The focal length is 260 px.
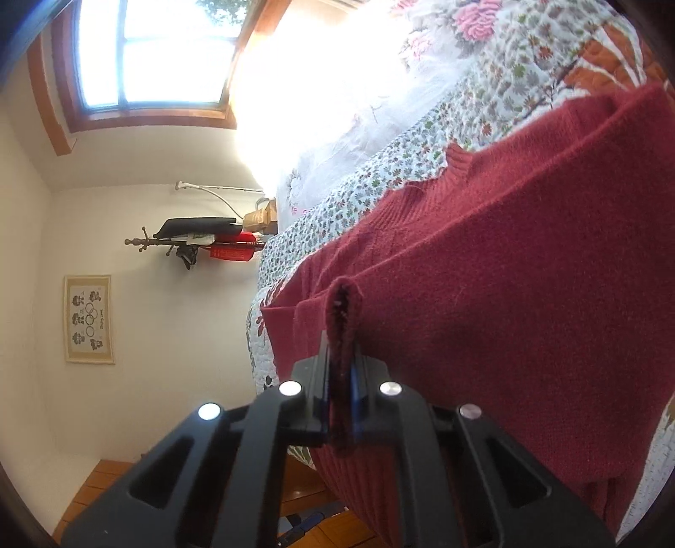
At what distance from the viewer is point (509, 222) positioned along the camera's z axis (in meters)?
0.11

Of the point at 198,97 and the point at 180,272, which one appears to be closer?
the point at 198,97

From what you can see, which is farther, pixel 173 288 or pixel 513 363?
pixel 173 288

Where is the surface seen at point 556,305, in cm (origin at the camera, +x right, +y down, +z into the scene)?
(10.1, 1.3, 8.8)

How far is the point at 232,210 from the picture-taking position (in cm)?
272.6

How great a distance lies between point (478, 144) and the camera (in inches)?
7.60

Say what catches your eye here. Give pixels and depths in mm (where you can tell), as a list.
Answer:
- quilt (380, 177): 344 mm
- cuff (344, 312)
- sweater (527, 295): 100 mm
- coat rack (190, 240): 2094 mm

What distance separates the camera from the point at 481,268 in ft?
0.41

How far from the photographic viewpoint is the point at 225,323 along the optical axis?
8.214ft

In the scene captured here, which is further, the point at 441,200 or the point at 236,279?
the point at 236,279

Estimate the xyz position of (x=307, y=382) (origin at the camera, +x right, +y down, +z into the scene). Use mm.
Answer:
(-12, 39, 90)

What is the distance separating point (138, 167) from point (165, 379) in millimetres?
2238

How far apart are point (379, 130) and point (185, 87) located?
2.06 meters

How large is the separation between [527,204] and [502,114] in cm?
12.6

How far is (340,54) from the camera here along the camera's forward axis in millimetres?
736

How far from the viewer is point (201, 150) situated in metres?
2.10

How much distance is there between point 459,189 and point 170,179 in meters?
3.16

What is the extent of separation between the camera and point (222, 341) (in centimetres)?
244.1
